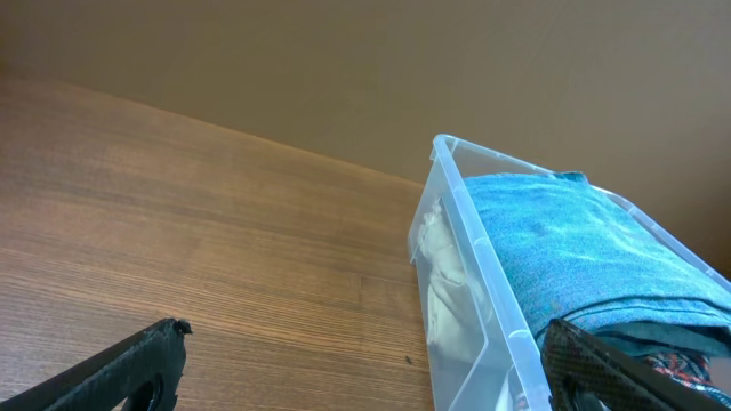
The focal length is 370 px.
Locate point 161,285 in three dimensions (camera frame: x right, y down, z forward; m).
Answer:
(-0.164, 0.063, 0.294)

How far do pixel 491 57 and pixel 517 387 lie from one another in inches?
18.76

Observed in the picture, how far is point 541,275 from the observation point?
255mm

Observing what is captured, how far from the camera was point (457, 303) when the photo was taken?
30.1 cm

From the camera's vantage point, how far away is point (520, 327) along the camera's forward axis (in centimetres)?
18.4

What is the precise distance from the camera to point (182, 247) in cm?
33.6

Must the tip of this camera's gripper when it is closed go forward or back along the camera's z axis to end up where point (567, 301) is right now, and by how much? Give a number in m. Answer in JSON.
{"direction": "forward", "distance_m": 0.138}

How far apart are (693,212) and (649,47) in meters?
0.357

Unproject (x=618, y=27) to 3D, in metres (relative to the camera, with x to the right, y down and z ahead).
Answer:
(0.348, -0.248, 0.508)

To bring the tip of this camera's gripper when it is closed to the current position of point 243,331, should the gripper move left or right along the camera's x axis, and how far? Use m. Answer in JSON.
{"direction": "left", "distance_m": 0.094}

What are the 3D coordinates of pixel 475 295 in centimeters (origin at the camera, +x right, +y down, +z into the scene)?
(7.1, 5.8, 24.2)

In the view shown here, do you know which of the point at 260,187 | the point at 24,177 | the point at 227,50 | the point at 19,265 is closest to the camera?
the point at 19,265

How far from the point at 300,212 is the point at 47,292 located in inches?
9.55

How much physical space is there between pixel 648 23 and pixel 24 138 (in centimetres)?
78.3

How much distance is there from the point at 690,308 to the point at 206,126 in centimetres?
58.0

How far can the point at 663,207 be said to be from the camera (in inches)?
26.72

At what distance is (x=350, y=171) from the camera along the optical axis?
1.919 ft

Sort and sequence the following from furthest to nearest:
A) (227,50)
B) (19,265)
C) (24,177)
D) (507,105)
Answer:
(507,105) → (227,50) → (24,177) → (19,265)

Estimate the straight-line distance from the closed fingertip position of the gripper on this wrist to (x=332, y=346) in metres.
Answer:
0.221

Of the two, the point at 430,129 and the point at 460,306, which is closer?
the point at 460,306

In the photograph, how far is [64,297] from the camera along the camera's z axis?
25.9cm

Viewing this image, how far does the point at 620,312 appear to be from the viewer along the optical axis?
0.223 meters

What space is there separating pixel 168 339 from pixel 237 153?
1.508ft

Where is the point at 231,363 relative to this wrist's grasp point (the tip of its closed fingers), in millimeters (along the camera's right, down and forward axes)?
(-95, 77, 164)

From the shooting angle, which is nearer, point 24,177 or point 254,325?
point 254,325

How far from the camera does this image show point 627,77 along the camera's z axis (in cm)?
54.5

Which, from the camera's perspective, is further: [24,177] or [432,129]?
[432,129]
